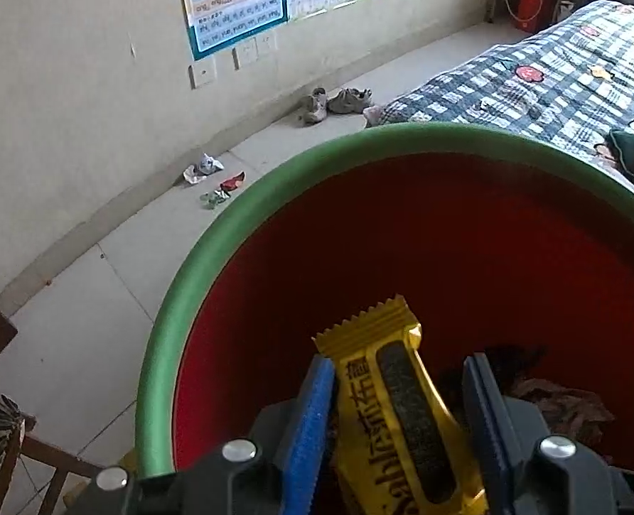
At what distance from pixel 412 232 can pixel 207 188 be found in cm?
133.5

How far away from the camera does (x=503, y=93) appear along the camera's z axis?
2.862 feet

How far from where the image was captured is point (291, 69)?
1.601 meters

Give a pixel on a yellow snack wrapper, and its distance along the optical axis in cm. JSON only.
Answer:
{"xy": [405, 437], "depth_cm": 9.5}

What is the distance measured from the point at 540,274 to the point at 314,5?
1.594 m

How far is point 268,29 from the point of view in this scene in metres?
1.406

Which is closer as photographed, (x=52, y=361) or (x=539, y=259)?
(x=539, y=259)

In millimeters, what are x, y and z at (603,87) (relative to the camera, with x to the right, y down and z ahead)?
(751, -473, 930)

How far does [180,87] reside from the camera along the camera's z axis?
1.309m

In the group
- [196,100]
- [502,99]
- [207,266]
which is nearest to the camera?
[207,266]

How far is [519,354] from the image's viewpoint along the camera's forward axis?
0.760 feet

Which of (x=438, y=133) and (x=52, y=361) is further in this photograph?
(x=52, y=361)

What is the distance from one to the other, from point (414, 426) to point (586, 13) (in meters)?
1.886

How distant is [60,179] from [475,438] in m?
1.403

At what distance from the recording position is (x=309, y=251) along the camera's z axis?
0.666 feet

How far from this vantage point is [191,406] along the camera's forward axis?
0.139 m

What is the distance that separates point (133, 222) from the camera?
54.86 inches

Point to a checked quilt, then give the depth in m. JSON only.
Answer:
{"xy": [547, 74], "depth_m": 0.942}

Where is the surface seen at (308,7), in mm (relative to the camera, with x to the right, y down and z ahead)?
(-71, -933, 1460)
